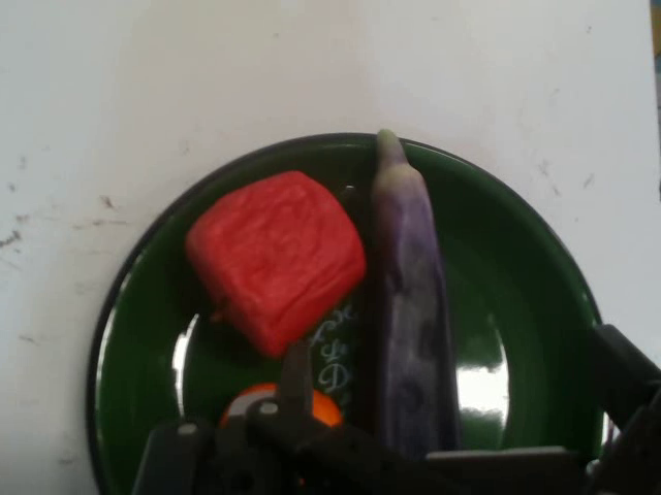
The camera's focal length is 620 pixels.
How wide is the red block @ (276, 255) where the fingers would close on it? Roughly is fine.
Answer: Looks like 6 centimeters.
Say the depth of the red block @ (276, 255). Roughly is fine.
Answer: Estimated at 24 centimeters.
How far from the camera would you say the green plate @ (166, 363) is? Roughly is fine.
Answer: Depth: 28 centimeters.
